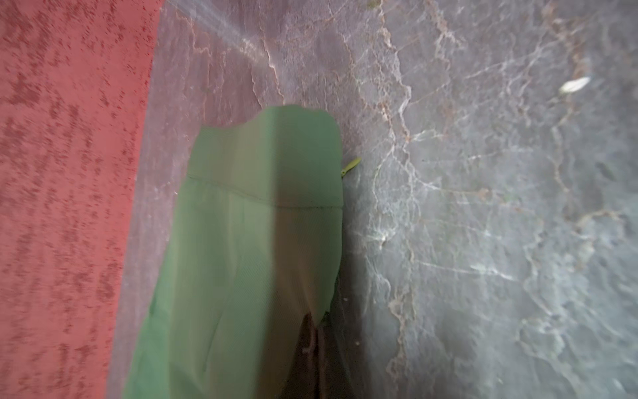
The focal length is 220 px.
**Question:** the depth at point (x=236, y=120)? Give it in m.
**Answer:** approximately 0.191 m

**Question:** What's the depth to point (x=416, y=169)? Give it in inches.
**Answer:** approximately 3.9 in

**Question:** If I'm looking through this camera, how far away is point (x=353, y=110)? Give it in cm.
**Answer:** approximately 12.3 cm

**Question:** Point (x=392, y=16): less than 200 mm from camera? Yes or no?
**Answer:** yes

